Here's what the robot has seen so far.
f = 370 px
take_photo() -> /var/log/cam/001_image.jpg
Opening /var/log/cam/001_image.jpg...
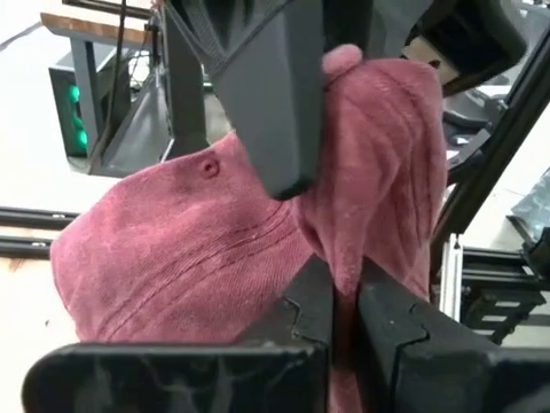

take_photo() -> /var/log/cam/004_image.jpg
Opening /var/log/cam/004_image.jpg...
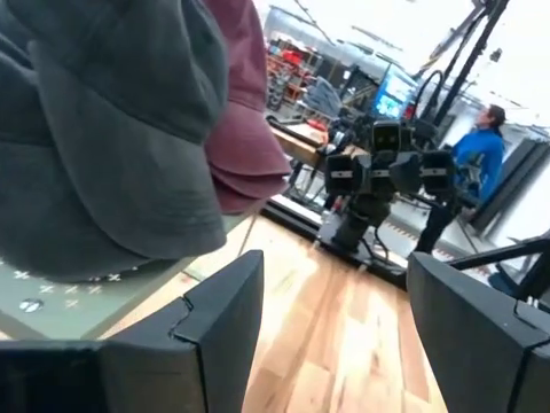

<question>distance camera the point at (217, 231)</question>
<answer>26.7 centimeters.</answer>
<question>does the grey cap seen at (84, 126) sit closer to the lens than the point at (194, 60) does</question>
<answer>Yes.</answer>
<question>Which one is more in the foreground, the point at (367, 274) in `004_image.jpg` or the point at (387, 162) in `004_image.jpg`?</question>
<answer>The point at (387, 162) in `004_image.jpg`.</answer>
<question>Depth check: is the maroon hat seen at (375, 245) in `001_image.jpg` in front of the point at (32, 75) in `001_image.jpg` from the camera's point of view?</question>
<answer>Yes.</answer>
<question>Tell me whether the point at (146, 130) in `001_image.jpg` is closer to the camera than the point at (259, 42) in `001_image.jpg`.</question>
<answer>No.</answer>
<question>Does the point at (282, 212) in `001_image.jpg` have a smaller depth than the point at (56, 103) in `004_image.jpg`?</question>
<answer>Yes.</answer>
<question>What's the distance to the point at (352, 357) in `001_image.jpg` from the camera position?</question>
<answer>8.5 centimeters.</answer>
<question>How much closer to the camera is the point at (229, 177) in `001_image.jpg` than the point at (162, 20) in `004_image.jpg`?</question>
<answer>9.9 centimeters.</answer>
